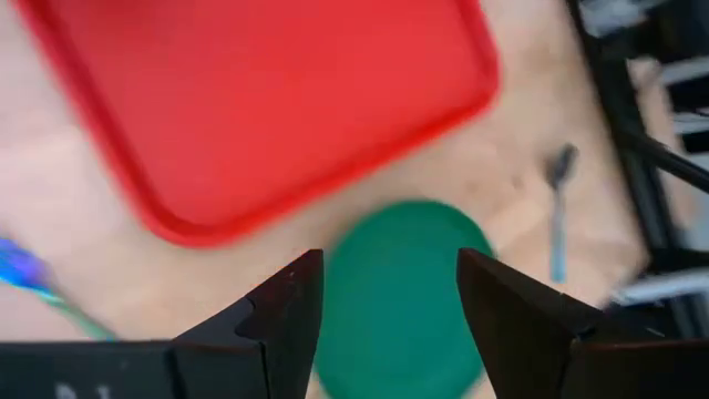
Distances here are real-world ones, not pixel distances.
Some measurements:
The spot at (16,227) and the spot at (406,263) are 14.3 inches apart.
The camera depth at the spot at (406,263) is 16.7 inches.
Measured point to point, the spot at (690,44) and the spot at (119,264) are 27.4 inches apart.
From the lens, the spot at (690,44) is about 17.8 inches away.
